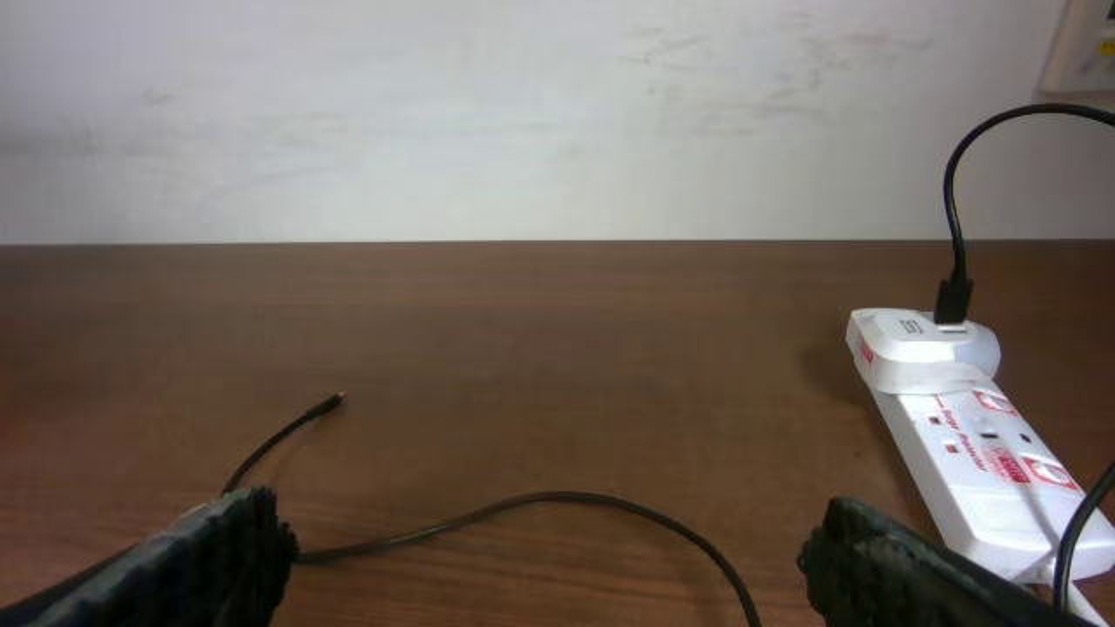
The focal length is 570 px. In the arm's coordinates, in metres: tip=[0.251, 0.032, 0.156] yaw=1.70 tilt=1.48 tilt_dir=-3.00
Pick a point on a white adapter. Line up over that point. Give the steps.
White adapter: at (1000, 490)
Going straight down, the gripper lands: below the picture
Error right in the picture: about 0.204 m
Error up in the picture: about 0.129 m
Picture right, in the arm's axes = (cos(yaw), sin(yaw)) = (cos(1.70), sin(1.70)) = (-0.129, 0.992)
Picture up, in the arm's axes = (-sin(yaw), cos(yaw)) = (-0.992, -0.129)
Move = error right * picture right + error up * picture up = 0.204 * (-0.129, 0.992) + 0.129 * (-0.992, -0.129) = (-0.154, 0.186) m
Target = tip + move = (0.251, 0.032) + (-0.154, 0.186) = (0.097, 0.218) m
Length of the move = sqrt((-0.154)^2 + 0.186^2) = 0.241 m
Already lined up (within 0.02 m)? 0.241 >= 0.02, so no
